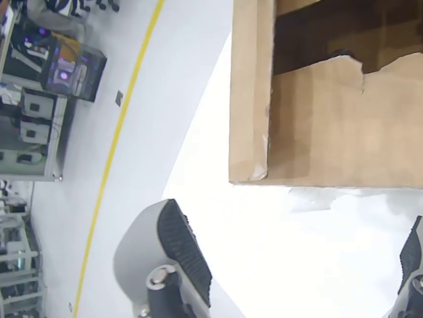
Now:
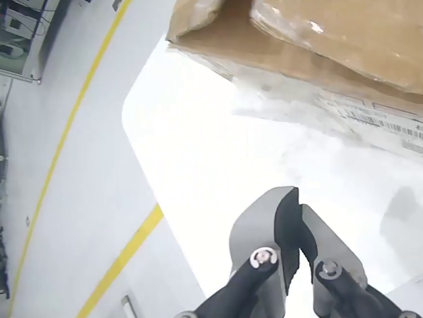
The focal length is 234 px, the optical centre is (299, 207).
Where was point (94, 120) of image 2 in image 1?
[119, 202]
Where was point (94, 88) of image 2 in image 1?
[114, 174]
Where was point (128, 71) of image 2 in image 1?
[142, 154]
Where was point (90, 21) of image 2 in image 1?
[98, 117]
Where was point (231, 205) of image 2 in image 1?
[267, 258]
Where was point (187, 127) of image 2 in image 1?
[219, 206]
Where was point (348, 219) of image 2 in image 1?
[356, 251]
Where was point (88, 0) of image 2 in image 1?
[92, 100]
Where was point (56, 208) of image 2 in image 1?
[96, 288]
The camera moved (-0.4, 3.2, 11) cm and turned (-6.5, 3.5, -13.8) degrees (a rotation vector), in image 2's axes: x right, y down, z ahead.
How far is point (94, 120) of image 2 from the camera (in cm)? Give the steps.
Same point in image 1: (119, 202)
Lens distortion: too large to triangulate
Estimated depth: about 170.4 cm
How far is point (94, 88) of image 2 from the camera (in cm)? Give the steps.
Same point in image 1: (114, 174)
Lens distortion: too large to triangulate
Estimated depth: about 169.5 cm
